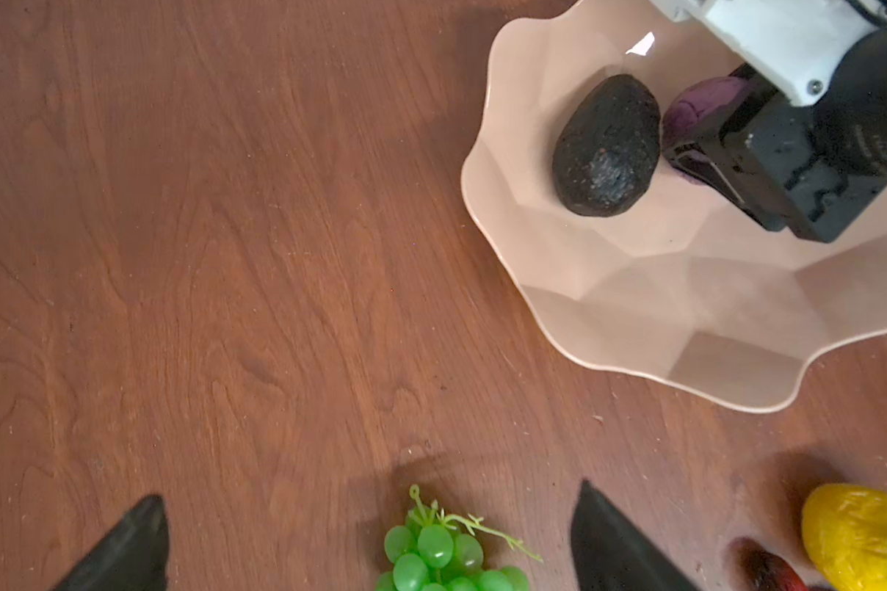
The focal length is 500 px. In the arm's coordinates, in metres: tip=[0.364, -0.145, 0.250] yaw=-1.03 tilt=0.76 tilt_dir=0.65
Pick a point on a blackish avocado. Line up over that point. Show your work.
Blackish avocado: at (607, 146)
Going straight down, the gripper lands at: (409, 424)
Error right in the image ~ 0.123 m
Error up in the image ~ 0.147 m
Image right, in the arm's axes = (cos(yaw), sin(yaw)) = (cos(-1.03), sin(-1.03)) = (0.515, -0.857)
Image up, in the arm's axes = (-sin(yaw), cos(yaw)) = (0.857, 0.515)
Move = error right * image right + error up * image up = 0.123 * (0.515, -0.857) + 0.147 * (0.857, 0.515) = (0.189, -0.030) m
New position = tip + move = (0.364, -0.145) + (0.189, -0.030) = (0.553, -0.175) m
Length of the move = sqrt(0.189**2 + (-0.030)**2) = 0.191 m
Already lined up (within 0.02 m)? 0.191 >= 0.02, so no
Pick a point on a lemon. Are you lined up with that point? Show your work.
Lemon: at (871, 543)
Going straight down, the gripper lands at: (409, 424)
Error right in the image ~ 0.228 m
Error up in the image ~ -0.051 m
Image right, in the arm's axes = (cos(yaw), sin(yaw)) = (cos(-1.03), sin(-1.03)) = (0.515, -0.857)
Image up, in the arm's axes = (-sin(yaw), cos(yaw)) = (0.857, 0.515)
Move = error right * image right + error up * image up = 0.228 * (0.515, -0.857) + (-0.051) * (0.857, 0.515) = (0.074, -0.222) m
New position = tip + move = (0.364, -0.145) + (0.074, -0.222) = (0.438, -0.367) m
Length of the move = sqrt(0.074**2 + (-0.222)**2) = 0.234 m
Lined up (within 0.02 m)? 0.234 >= 0.02, so no
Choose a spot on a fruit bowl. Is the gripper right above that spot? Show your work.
Fruit bowl: at (666, 293)
Going straight down, the gripper lands at: (409, 424)
Error right in the image ~ 0.163 m
Error up in the image ~ 0.071 m
Image right, in the arm's axes = (cos(yaw), sin(yaw)) = (cos(-1.03), sin(-1.03)) = (0.515, -0.857)
Image up, in the arm's axes = (-sin(yaw), cos(yaw)) = (0.857, 0.515)
Move = error right * image right + error up * image up = 0.163 * (0.515, -0.857) + 0.071 * (0.857, 0.515) = (0.145, -0.103) m
New position = tip + move = (0.364, -0.145) + (0.145, -0.103) = (0.509, -0.248) m
Length of the move = sqrt(0.145**2 + (-0.103)**2) = 0.178 m
Lined up (within 0.02 m)? 0.178 >= 0.02, so no
